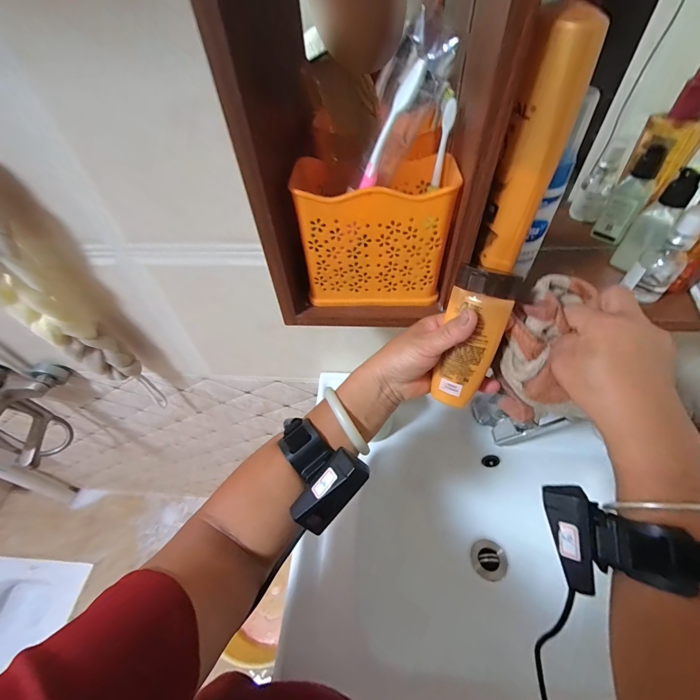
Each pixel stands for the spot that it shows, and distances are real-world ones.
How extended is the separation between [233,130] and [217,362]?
22.39 inches

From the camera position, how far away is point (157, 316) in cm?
59.4

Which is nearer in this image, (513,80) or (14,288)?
(513,80)

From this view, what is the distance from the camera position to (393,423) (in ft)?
1.826

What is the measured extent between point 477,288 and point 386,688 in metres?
0.494

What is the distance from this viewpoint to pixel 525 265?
343mm

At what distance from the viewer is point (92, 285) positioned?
0.529 meters

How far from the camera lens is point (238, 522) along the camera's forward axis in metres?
0.276

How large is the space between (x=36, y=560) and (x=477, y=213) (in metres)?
2.107

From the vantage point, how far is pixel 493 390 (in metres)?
0.316

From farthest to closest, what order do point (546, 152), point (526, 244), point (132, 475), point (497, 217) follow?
point (132, 475) > point (526, 244) > point (497, 217) > point (546, 152)

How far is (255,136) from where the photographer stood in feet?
0.730

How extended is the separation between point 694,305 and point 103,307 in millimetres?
770

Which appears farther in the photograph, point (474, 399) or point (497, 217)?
point (474, 399)

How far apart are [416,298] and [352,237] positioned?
3.69 inches

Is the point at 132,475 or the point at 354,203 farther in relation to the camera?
the point at 132,475

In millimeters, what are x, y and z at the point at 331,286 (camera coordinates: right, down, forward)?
(-18, -62, 331)

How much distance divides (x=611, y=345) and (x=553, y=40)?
19.3 centimetres

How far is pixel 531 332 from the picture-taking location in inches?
11.29

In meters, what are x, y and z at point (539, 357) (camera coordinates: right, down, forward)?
(0.159, 0.007, 0.284)

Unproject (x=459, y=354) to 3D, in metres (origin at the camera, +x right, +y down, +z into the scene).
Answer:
(0.094, 0.004, 0.291)

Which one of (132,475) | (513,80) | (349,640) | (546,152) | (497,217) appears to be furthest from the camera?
(132,475)

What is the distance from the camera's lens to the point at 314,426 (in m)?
0.308
